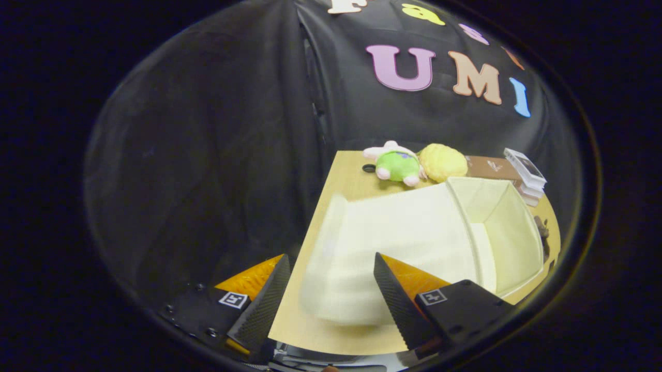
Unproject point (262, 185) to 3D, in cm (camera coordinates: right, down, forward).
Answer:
(-21.7, -2.4, 47.3)

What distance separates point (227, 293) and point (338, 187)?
0.491 m

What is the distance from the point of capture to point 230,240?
0.357 meters

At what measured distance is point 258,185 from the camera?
454mm

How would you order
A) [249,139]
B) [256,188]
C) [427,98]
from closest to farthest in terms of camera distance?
1. [249,139]
2. [256,188]
3. [427,98]

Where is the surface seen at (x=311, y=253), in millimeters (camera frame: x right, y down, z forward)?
(-52, 149, 336)

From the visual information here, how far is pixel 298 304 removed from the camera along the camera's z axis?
24.3 centimetres

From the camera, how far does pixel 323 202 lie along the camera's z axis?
48.0cm

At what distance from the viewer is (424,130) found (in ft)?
2.529

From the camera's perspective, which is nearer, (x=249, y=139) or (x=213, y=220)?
(x=213, y=220)

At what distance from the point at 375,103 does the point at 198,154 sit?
2.610ft

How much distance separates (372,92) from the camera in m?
0.685

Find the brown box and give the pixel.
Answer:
[492,168]

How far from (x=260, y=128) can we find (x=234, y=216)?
291 mm

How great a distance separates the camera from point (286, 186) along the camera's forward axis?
59.2 centimetres

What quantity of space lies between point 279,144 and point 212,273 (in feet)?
1.594

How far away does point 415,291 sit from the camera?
7.5 centimetres
